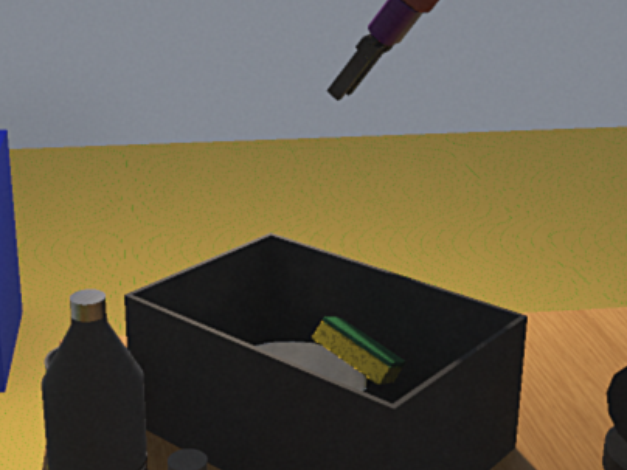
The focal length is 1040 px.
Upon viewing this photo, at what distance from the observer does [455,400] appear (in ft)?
3.56

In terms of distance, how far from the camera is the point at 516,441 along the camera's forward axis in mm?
1234

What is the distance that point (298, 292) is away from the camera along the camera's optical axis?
1385 mm

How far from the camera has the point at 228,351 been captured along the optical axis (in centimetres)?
111.5

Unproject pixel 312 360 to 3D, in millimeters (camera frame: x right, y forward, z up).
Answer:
(-2, 1317, -158)

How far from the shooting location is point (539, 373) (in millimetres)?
1403

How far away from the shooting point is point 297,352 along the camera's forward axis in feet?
4.33

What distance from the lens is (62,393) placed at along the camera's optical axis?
0.86 metres

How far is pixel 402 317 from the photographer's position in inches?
50.51

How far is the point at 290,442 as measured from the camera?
1.09 meters

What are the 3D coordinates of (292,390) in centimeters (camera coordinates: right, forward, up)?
(-2.2, 106.8, -15.8)

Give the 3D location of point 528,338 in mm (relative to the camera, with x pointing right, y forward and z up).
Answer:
(303, 1494, -146)
